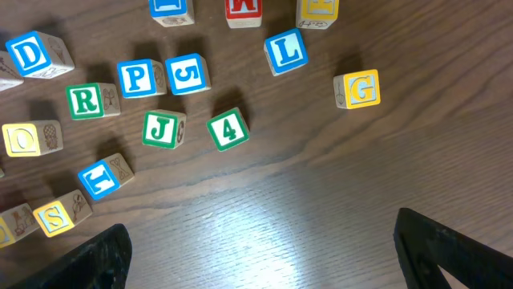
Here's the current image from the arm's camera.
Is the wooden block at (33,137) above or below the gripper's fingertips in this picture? Above
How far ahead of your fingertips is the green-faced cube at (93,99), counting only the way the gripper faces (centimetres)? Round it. 15 centimeters
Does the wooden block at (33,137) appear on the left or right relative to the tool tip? Left
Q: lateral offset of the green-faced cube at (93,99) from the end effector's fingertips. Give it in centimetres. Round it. Left 14 centimeters
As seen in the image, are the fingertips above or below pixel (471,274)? Above
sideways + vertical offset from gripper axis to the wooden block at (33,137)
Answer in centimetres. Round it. Left 20 centimeters / down 2 centimeters
